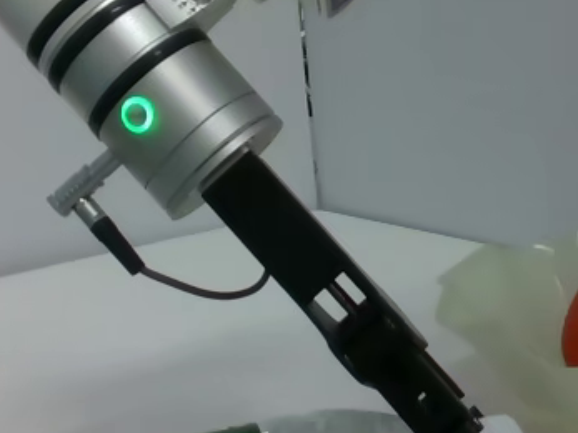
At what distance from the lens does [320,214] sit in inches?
40.39

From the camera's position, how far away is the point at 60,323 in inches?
28.65

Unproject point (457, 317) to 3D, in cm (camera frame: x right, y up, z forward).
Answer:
(8.5, -5.1, 50.9)

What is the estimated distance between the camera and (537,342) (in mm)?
537

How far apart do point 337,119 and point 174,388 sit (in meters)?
0.464

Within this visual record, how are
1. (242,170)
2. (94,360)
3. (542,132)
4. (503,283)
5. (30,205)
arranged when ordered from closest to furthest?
(242,170) < (503,283) < (94,360) < (542,132) < (30,205)

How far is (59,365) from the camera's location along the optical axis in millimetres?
636

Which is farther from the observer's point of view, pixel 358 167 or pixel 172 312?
pixel 358 167

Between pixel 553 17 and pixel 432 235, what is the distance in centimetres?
24.3

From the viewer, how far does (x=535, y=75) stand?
73.8 cm

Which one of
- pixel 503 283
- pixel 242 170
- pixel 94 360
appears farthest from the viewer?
pixel 94 360

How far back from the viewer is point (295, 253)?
36.2 cm

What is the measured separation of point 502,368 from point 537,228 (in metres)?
0.320

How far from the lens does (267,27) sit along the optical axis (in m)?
0.982

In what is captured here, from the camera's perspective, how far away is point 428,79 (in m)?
0.847

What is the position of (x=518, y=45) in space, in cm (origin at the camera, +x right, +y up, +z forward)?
(17.2, 12.8, 74.5)

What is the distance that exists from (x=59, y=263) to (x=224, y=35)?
26.2 centimetres

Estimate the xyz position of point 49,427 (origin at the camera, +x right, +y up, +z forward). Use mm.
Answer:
(-125, -109, 541)

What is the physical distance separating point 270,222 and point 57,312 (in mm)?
435

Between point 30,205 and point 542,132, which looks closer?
point 542,132

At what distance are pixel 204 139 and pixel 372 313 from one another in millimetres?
85

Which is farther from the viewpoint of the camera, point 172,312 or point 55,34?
point 172,312

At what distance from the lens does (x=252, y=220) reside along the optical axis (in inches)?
14.25
